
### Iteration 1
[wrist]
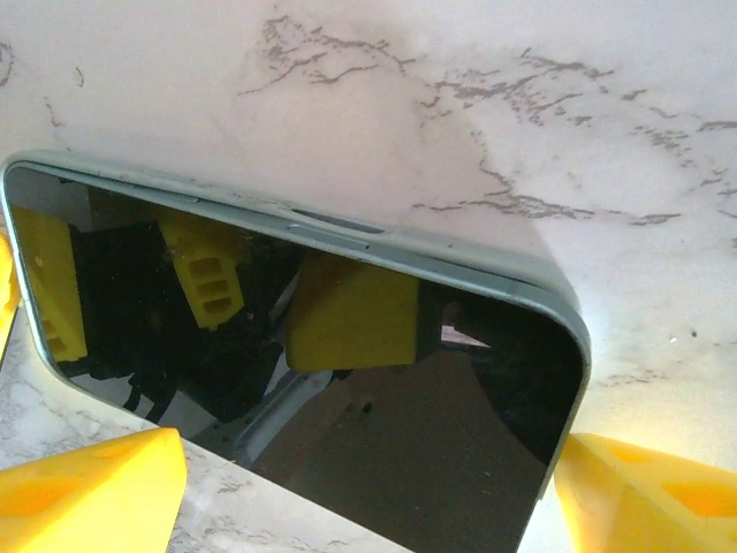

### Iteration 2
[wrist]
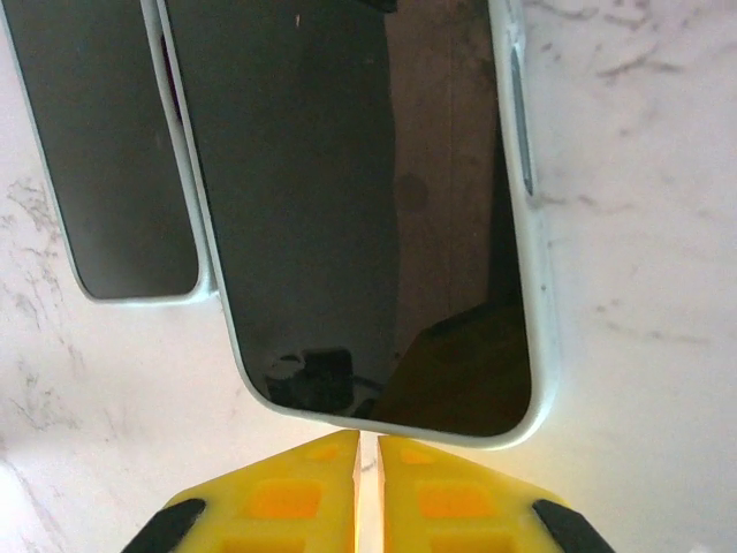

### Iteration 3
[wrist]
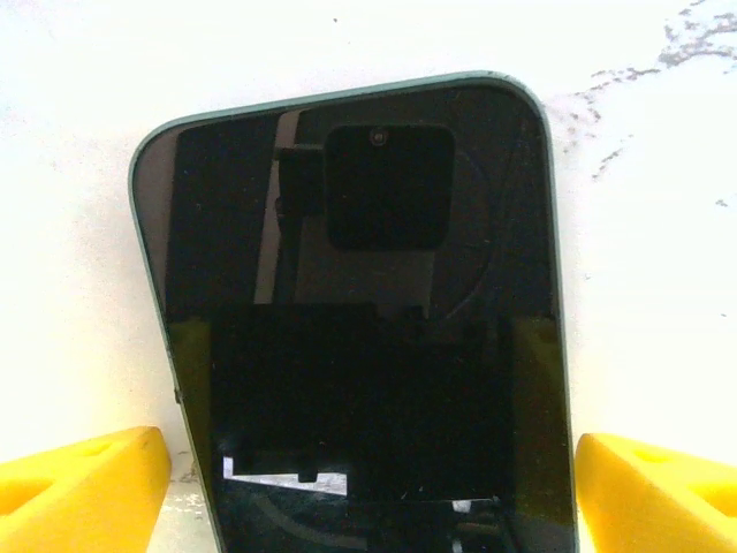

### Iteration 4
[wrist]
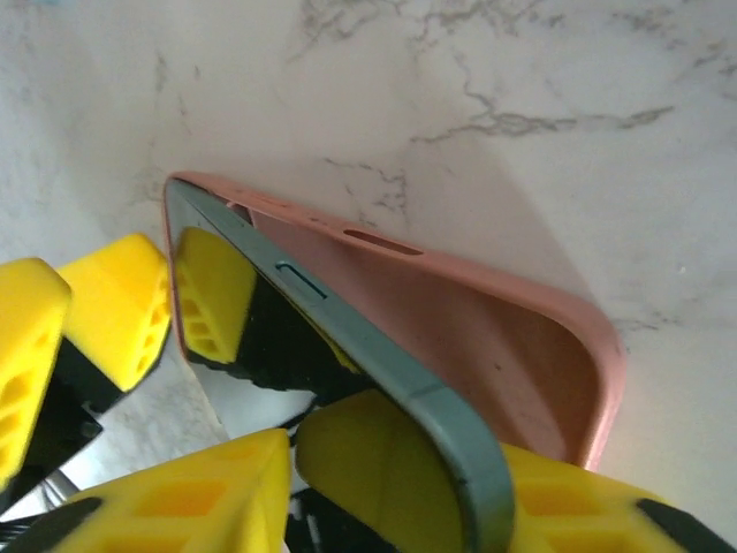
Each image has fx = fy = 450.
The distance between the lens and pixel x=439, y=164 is 9.5cm.
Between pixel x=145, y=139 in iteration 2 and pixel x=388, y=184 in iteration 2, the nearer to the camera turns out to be pixel x=388, y=184 in iteration 2.
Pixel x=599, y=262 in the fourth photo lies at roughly 7.7cm from the camera.
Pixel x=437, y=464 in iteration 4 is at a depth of 6.0cm.
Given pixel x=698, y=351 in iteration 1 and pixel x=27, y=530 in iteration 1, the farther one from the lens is pixel x=698, y=351 in iteration 1.
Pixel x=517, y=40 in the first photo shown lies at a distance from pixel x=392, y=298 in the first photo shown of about 5.2cm.
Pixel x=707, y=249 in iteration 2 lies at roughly 6.3cm from the camera.
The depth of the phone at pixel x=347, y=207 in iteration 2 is 8.3cm.
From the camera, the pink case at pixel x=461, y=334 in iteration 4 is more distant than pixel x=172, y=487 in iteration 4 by 2.3cm.
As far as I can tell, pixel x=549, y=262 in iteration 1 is 8.9cm from the camera.
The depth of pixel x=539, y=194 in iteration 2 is 7.3cm.
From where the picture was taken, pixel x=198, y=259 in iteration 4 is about 12.8cm away.
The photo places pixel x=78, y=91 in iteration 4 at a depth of 22.5cm.
